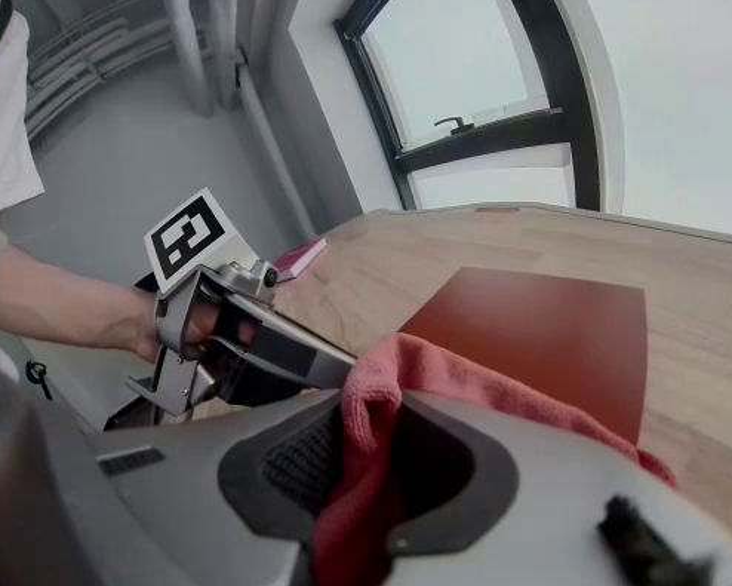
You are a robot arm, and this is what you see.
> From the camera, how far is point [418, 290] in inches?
11.5 inches
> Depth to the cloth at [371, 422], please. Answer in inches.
3.5 inches
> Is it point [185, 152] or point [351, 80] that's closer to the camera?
point [351, 80]
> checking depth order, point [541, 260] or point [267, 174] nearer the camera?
point [541, 260]
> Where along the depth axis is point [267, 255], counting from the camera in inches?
78.1 inches
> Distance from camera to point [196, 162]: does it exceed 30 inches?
yep
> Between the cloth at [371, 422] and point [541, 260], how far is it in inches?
10.9 inches
